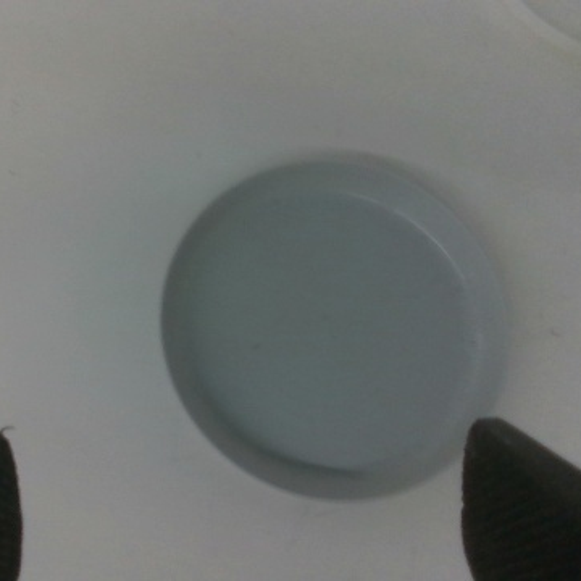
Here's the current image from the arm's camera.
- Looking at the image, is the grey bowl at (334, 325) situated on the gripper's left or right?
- Right.
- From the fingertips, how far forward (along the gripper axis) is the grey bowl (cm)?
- 25.8 centimeters.
